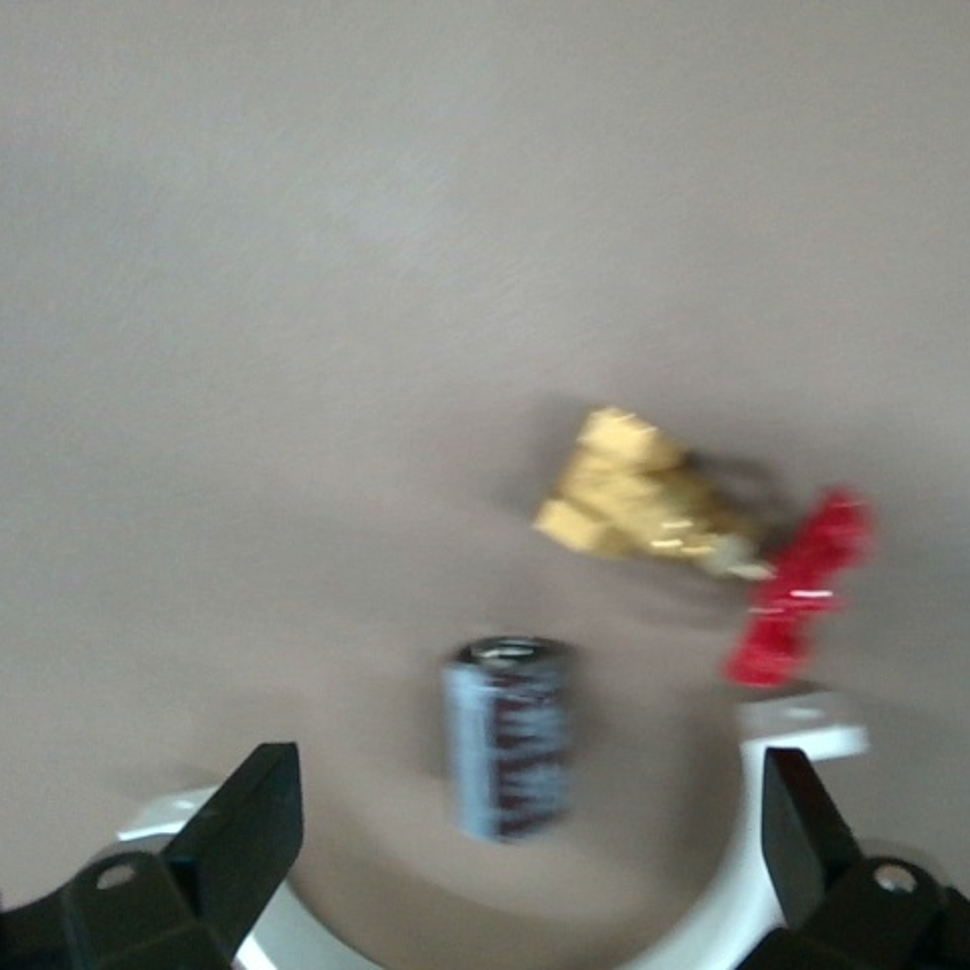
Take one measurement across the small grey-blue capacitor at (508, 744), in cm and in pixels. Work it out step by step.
Actual size ~ 5.3 cm
Opposite edges: (508, 637), (508, 841)
Size in pixels = 841 - 637 = 204 px
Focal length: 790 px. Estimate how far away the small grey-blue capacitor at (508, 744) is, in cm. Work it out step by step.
Distance = focal length * actual size / size in pixels = 790 * 5.3 / 204 = 20.5 cm
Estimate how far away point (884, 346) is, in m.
0.203
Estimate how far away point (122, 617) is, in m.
0.229
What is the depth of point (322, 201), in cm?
20.9
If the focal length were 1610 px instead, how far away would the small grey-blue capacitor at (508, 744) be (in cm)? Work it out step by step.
Distance = focal length * actual size / size in pixels = 1610 * 5.3 / 204 = 41.8 cm
